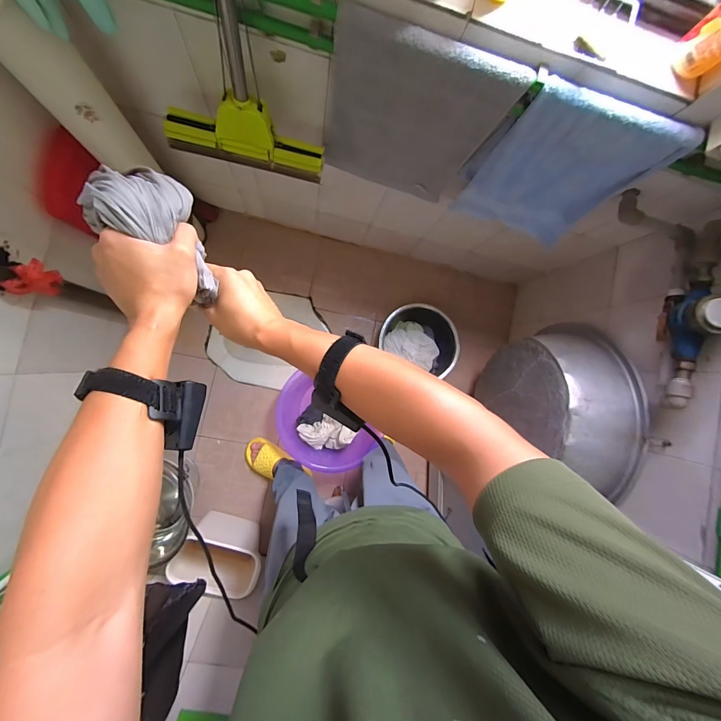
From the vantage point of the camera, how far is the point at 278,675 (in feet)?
0.92

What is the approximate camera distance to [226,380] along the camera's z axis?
1.34 m

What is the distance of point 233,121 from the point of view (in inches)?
25.01

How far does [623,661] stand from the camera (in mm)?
167

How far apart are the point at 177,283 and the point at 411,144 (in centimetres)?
63.3

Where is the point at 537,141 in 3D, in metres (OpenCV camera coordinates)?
(0.351, -0.436, 0.659)

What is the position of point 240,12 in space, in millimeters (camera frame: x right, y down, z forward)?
(-179, -517, 478)

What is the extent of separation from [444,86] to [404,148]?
0.17 metres

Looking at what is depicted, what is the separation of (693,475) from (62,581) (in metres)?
1.06

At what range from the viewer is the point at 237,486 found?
1310 mm

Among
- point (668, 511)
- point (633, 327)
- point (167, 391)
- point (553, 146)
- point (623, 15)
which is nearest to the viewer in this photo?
point (167, 391)

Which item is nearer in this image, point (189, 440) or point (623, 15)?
point (189, 440)

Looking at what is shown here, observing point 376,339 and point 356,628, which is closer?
point 356,628

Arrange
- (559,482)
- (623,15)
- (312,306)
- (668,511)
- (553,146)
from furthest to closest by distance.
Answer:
(312,306) > (668,511) > (553,146) > (623,15) > (559,482)

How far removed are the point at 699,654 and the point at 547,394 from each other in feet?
2.97

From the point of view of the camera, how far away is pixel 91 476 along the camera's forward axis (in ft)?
0.76

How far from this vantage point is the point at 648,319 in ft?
3.06

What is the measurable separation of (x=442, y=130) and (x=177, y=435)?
72.3 centimetres

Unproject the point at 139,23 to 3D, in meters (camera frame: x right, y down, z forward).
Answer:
(-0.435, -0.661, 0.626)

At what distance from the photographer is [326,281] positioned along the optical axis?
54.66 inches

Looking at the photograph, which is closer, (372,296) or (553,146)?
(553,146)

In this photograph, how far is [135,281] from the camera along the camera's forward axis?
312 mm

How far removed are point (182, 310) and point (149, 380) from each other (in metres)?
0.08
